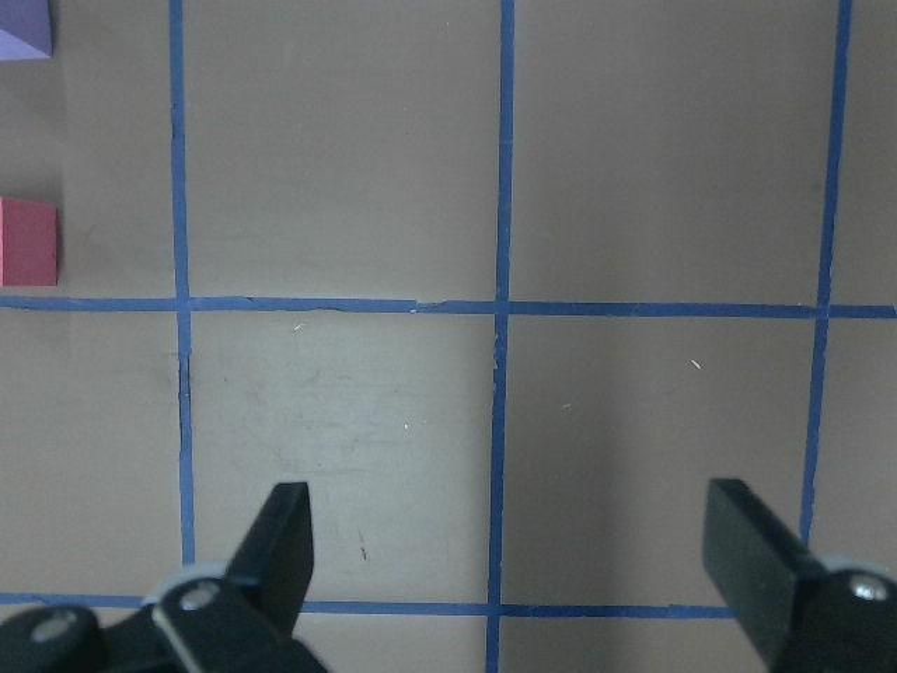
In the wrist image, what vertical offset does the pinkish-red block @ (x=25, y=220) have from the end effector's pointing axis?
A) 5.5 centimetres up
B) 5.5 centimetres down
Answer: A
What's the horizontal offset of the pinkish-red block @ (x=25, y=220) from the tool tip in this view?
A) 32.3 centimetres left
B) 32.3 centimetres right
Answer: A
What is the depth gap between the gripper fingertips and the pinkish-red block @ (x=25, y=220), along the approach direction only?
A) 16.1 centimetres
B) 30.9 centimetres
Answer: B
